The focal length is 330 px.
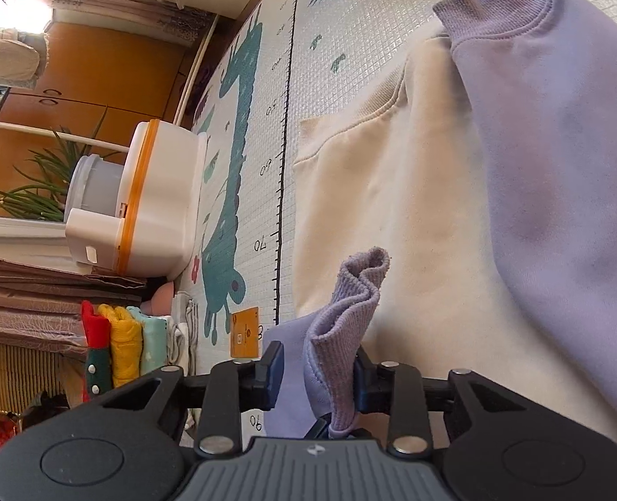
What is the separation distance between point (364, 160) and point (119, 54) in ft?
5.683

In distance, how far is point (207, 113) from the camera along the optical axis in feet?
2.920

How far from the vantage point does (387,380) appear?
0.092m

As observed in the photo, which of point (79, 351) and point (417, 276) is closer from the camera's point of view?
point (417, 276)

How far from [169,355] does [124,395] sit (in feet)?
1.662

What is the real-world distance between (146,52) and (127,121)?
46.3 centimetres

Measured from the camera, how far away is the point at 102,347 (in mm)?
434

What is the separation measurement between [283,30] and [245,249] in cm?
39.4

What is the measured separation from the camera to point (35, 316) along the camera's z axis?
594mm

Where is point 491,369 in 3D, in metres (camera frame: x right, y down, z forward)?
(0.086, 0.055, 0.131)

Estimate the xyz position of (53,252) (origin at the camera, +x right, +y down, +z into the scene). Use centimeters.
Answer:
(-67.9, -0.6, 68.7)

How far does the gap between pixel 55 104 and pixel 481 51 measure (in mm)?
1665

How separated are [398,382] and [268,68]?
55.2 centimetres

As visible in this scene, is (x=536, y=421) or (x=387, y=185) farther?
(x=387, y=185)

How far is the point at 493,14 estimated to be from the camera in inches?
5.16

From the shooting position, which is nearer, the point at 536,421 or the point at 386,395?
the point at 536,421

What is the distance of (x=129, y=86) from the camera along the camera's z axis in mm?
1292

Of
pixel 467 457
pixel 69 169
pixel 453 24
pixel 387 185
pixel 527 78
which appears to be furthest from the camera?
pixel 69 169

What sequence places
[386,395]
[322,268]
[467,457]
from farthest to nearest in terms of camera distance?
1. [322,268]
2. [386,395]
3. [467,457]

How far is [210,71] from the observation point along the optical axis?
1.043 m

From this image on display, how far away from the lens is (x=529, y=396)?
4.36 inches

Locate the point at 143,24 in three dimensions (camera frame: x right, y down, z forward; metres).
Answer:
(-0.774, -1.080, 1.141)

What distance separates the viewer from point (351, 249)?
0.768 ft
